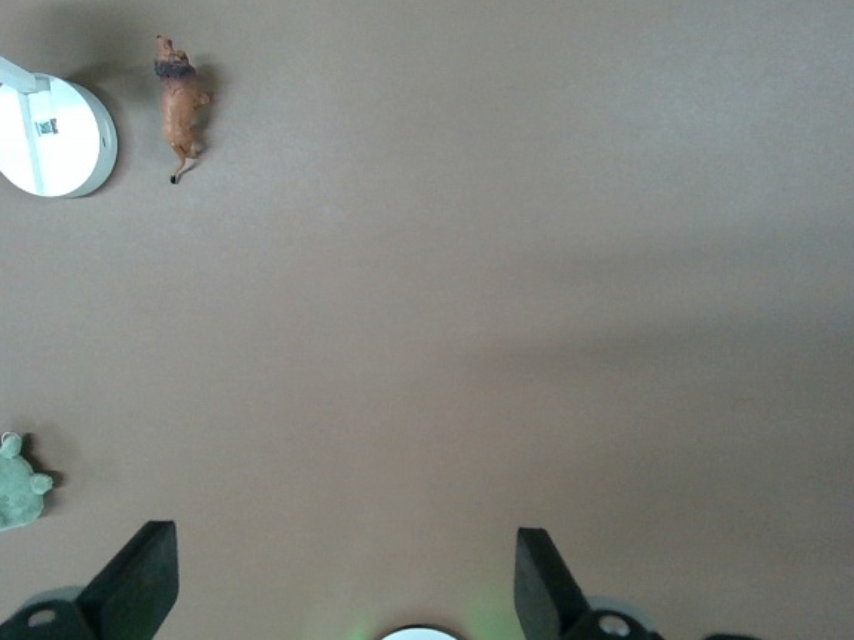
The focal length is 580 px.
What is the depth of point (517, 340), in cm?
62.8
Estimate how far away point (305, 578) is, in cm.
71.2
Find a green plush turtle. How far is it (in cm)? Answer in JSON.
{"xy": [0, 492], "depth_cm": 65.0}
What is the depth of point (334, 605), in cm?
72.0
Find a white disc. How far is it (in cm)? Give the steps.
Location: (49, 137)
Opposite edges: (51, 77), (51, 196)
Size in pixels = 196 - 77 = 119 px
True size: about 11.3 cm
Distance from the camera = focal length * true size / size in pixels = 580 * 11.3 / 119 = 55.1 cm
